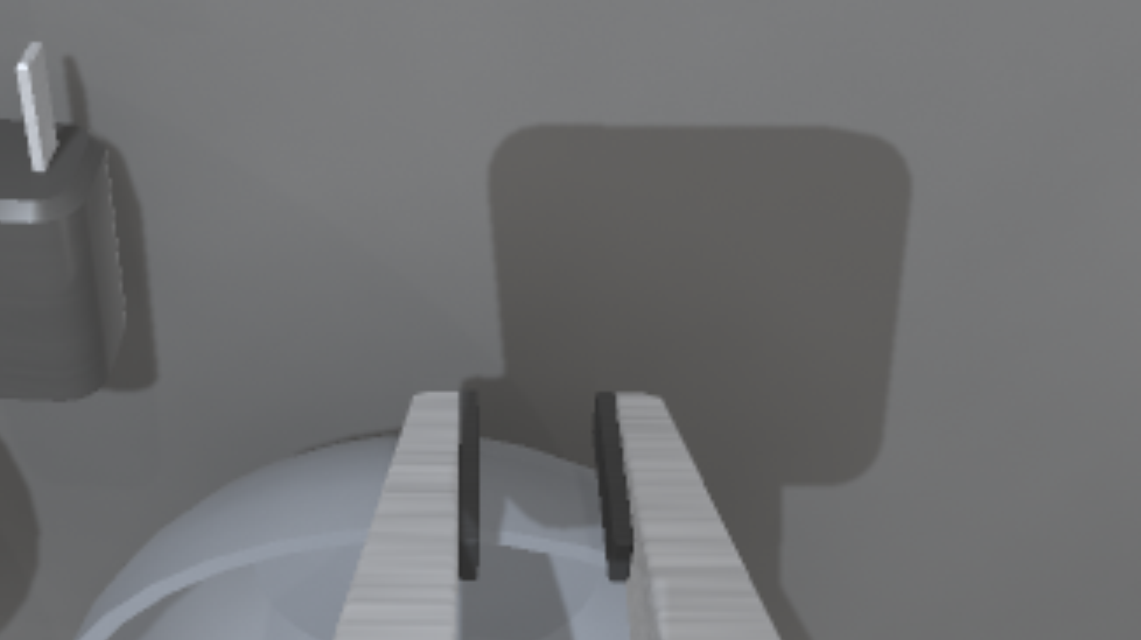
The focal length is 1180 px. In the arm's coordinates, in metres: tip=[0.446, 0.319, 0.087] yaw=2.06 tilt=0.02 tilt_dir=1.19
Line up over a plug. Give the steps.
Plug: at (8, 243)
Where the gripper would land: (524, 248)
Error right in the image: about -0.068 m
Error up in the image: about 0.018 m
Image right, in the arm's axes = (cos(yaw), sin(yaw)) = (cos(2.06), sin(2.06)) = (-0.470, 0.883)
Image up, in the arm's axes = (-sin(yaw), cos(yaw)) = (-0.883, -0.470)
Move = error right * image right + error up * image up = -0.068 * (-0.470, 0.883) + 0.018 * (-0.883, -0.470) = (0.016, -0.069) m
New position = tip + move = (0.446, 0.319) + (0.016, -0.069) = (0.462, 0.250) m
Distance to move = sqrt(0.016^2 + (-0.069)^2) = 0.071 m
Already lined up (within 0.02 m)? 0.071 >= 0.02, so no
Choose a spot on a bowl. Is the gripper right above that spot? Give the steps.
Bowl: at (260, 638)
Where the gripper would land: (524, 248)
Error right in the image: about -0.048 m
Error up in the image: about -0.093 m
Image right, in the arm's axes = (cos(yaw), sin(yaw)) = (cos(2.06), sin(2.06)) = (-0.470, 0.883)
Image up, in the arm's axes = (-sin(yaw), cos(yaw)) = (-0.883, -0.470)
Move = error right * image right + error up * image up = -0.048 * (-0.470, 0.883) + (-0.093) * (-0.883, -0.470) = (0.105, 0.001) m
New position = tip + move = (0.446, 0.319) + (0.105, 0.001) = (0.551, 0.320) m
Distance to move = sqrt(0.105^2 + 0.001^2) = 0.105 m
Lined up (within 0.02 m)? 0.105 >= 0.02, so no
